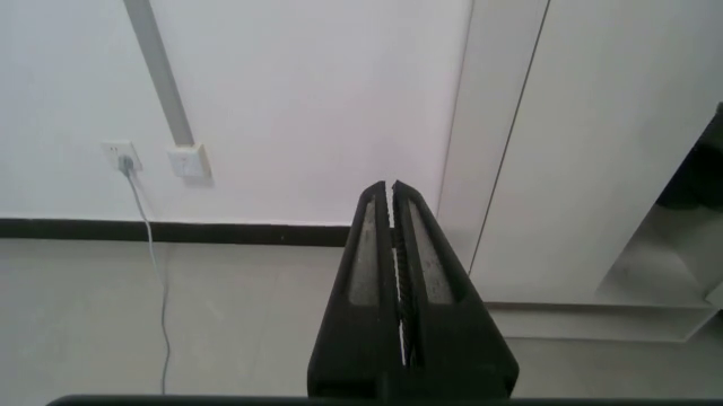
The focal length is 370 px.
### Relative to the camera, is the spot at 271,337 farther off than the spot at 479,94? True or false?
True

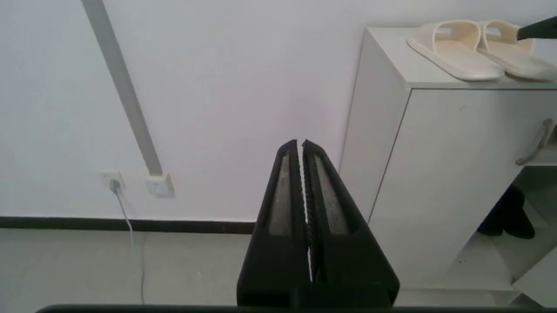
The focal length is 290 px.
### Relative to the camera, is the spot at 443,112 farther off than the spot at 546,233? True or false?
False

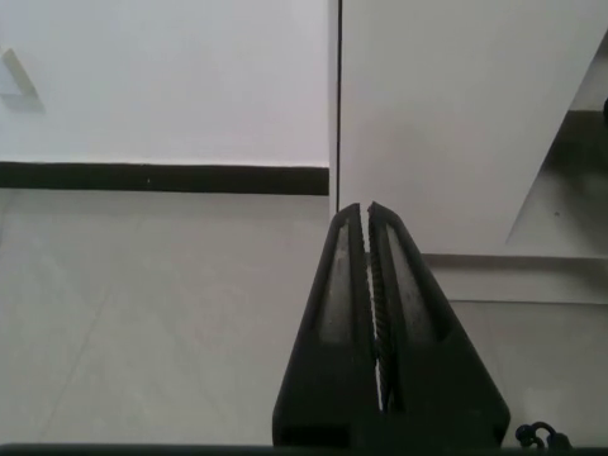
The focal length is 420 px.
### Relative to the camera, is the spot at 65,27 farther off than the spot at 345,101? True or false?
True

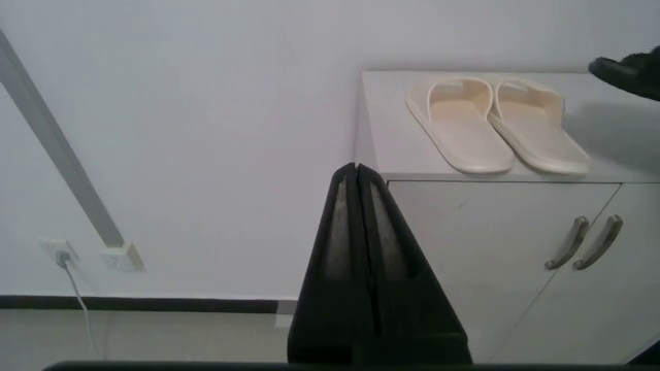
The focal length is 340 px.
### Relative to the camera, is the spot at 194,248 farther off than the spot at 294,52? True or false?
True

